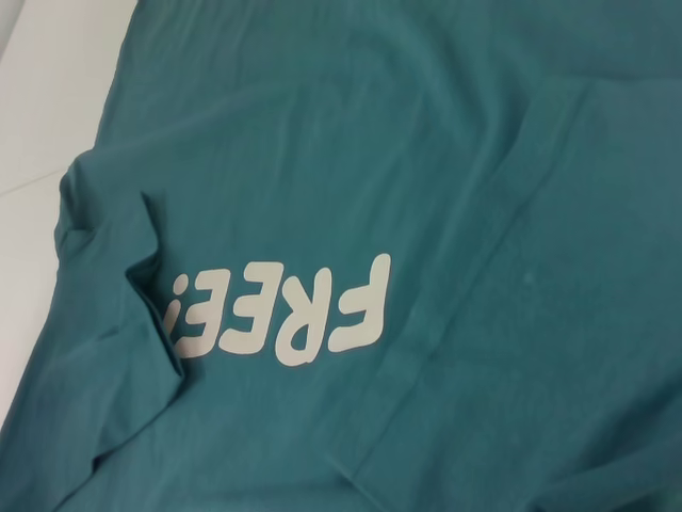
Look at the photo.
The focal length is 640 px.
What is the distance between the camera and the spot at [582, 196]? 25.3 centimetres
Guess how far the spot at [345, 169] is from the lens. 35.1 centimetres
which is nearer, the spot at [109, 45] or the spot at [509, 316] The spot at [509, 316]
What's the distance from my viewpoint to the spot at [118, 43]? 63.9 centimetres
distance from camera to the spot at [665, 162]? 23.7 centimetres
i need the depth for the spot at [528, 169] 27.4 centimetres
